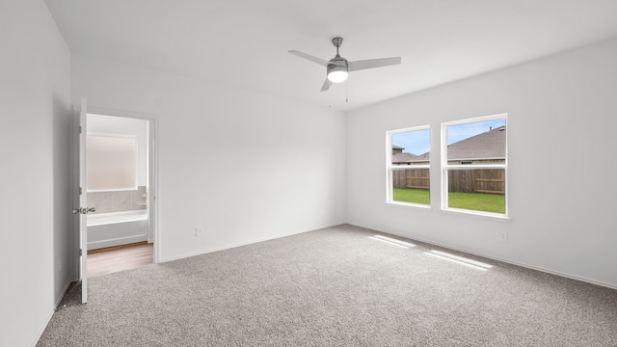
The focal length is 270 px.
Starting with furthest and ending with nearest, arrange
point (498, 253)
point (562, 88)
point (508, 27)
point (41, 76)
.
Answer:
1. point (498, 253)
2. point (562, 88)
3. point (508, 27)
4. point (41, 76)

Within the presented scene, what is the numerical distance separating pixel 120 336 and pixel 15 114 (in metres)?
1.70

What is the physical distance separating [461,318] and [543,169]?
7.47ft

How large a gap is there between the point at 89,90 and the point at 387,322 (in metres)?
4.03

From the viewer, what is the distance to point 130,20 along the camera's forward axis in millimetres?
2441

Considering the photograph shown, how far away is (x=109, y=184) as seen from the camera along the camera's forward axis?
5453 millimetres

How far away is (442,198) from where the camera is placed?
4.39m

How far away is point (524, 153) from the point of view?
3.46 metres

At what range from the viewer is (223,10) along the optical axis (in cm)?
230

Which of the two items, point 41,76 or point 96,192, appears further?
point 96,192

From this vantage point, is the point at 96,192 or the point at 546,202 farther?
the point at 96,192

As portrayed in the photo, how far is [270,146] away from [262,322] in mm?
3111

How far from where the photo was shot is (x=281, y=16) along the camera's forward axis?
2.39 metres

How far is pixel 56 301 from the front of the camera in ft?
8.19

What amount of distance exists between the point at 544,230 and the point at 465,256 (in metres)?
0.98

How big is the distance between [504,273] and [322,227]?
10.4 ft

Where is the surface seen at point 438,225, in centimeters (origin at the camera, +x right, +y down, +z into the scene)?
(212, 84, 441)

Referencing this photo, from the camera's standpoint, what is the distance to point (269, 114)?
4.81 metres

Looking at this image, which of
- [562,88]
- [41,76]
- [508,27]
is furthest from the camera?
[562,88]

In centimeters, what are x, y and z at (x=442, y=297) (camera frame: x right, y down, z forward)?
(133, 123, 267)

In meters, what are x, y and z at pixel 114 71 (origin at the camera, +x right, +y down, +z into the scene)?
(-2.39, -1.25, 3.32)

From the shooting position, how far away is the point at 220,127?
4.21 metres

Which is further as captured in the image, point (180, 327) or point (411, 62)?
point (411, 62)
